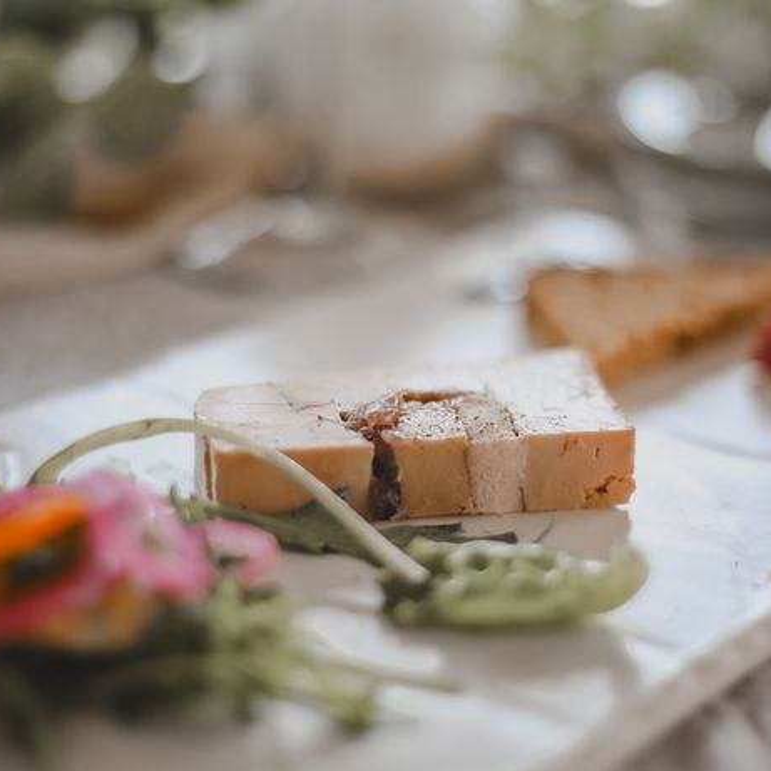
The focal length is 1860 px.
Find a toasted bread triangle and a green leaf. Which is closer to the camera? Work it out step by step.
Toasted bread triangle: at (658, 305), depth: about 41.0 cm
Green leaf: at (325, 527), depth: about 30.3 cm
Comparison: 30.3 < 41.0
Closer: green leaf
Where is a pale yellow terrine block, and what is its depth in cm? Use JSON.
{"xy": [430, 440], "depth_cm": 31.3}
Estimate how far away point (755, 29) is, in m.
0.46
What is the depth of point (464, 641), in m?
0.28
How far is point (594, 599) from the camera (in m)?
0.28
